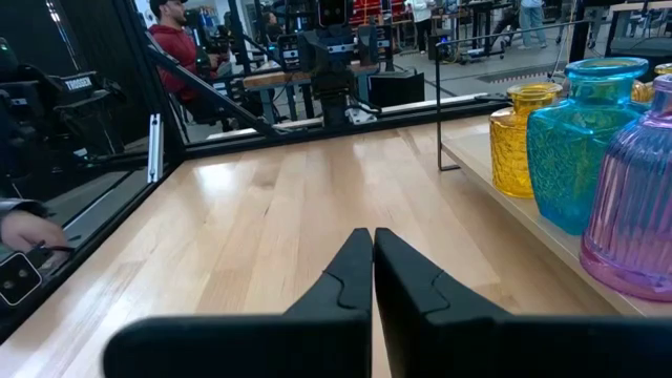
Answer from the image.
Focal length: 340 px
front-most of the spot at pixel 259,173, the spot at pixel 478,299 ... the spot at pixel 478,299
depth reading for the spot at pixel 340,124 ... 74 cm
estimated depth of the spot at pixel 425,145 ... 62 cm
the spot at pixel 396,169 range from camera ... 54 cm
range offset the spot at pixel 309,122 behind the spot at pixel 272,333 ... 77 cm
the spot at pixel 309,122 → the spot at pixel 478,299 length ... 77 cm
